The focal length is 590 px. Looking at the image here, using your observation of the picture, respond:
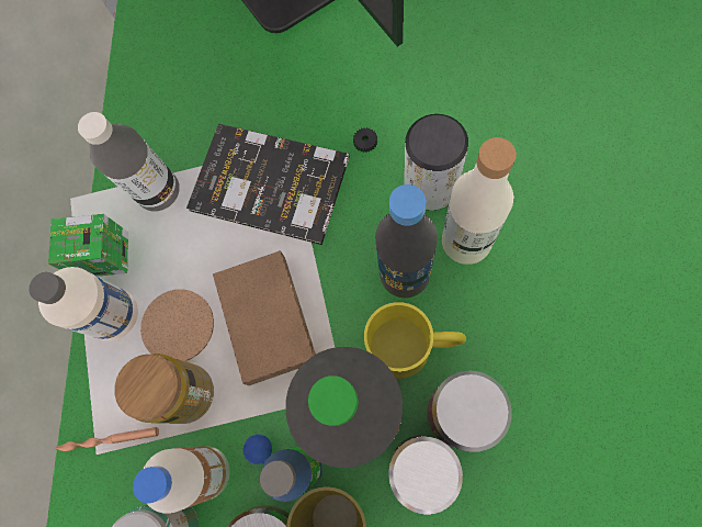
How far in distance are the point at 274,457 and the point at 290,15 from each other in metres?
0.57

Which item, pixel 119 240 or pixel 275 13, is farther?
pixel 275 13

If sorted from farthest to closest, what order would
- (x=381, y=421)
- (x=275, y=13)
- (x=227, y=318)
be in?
(x=275, y=13) → (x=227, y=318) → (x=381, y=421)

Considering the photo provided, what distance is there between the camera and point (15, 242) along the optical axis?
40.61 inches

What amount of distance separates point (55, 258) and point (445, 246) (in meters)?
0.45

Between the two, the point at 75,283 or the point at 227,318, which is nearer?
the point at 75,283

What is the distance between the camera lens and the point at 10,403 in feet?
3.31

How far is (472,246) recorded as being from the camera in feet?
2.08

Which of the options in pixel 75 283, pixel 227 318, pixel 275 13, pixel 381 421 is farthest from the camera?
pixel 275 13

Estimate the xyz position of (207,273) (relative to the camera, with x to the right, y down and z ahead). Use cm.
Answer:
(-17.5, 1.3, 72.4)

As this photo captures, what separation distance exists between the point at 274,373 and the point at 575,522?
355 mm

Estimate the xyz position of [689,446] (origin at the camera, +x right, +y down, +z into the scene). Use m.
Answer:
(0.360, 0.194, 0.629)

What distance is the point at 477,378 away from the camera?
22.00 inches

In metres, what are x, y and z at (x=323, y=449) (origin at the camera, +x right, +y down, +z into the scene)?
(-0.020, 0.130, 0.415)

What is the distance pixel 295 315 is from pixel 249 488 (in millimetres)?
196

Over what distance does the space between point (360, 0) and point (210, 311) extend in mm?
398

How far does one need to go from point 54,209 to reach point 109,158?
0.61 metres

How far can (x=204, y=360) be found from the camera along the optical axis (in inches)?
27.36

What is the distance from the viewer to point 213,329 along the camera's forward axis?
0.70m

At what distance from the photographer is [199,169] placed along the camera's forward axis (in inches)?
30.06

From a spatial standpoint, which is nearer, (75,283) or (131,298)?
(75,283)

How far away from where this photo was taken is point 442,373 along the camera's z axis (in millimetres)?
670

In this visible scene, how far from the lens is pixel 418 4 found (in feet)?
2.64
